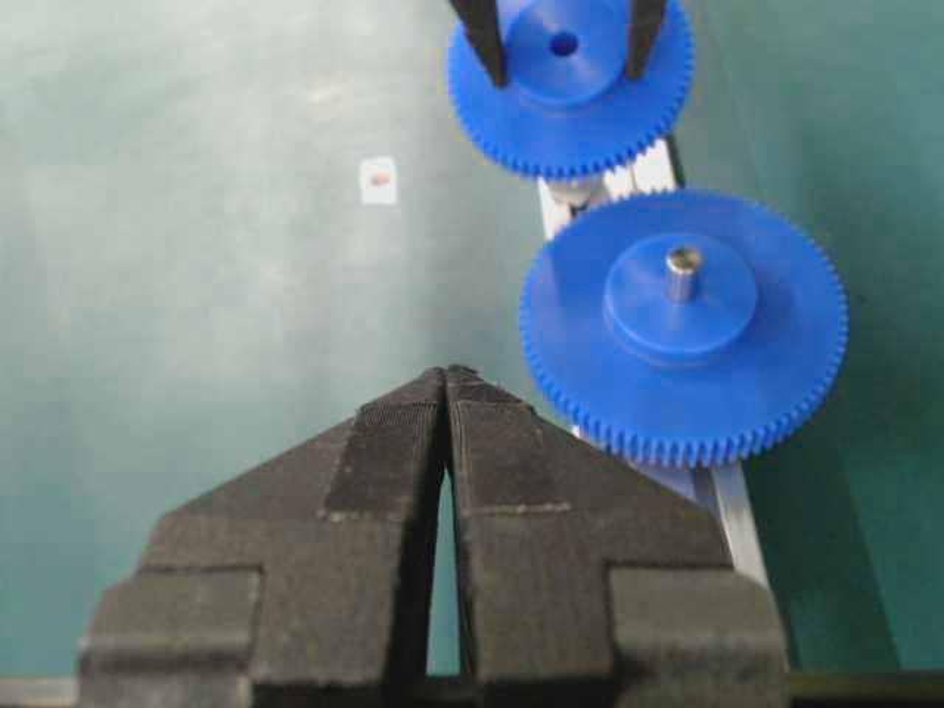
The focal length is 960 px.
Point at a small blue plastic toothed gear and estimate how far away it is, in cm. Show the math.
Pixel: (702, 379)
Edge pixels: (521, 334), (847, 322)
Size in the image = √((847 - 521)² + (334 - 322)²) = 326 px
True size ≈ 11.6 cm
Distance from the camera = focal length × true size / size in the image = 960 × 11.6 / 326 = 34.2 cm
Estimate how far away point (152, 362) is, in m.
0.430
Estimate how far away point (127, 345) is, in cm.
43.6
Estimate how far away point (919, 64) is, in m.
0.467
